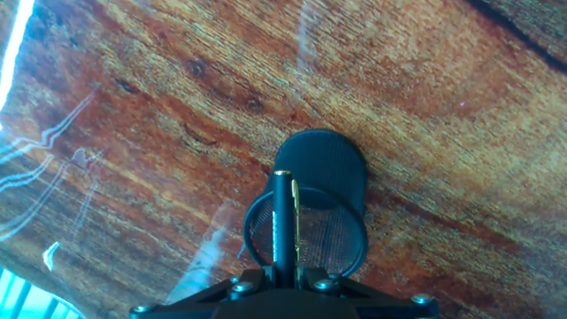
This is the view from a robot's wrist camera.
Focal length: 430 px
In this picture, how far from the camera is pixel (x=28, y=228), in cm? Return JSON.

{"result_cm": 50.3}

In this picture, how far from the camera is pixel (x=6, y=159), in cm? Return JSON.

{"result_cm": 45.8}

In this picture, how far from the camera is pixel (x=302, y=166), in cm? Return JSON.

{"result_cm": 31.4}

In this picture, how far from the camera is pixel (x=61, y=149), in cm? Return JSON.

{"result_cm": 43.6}

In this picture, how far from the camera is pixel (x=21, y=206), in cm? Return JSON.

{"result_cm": 48.8}

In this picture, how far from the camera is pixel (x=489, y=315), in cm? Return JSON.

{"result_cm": 42.8}

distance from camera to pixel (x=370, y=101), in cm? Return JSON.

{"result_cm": 34.4}

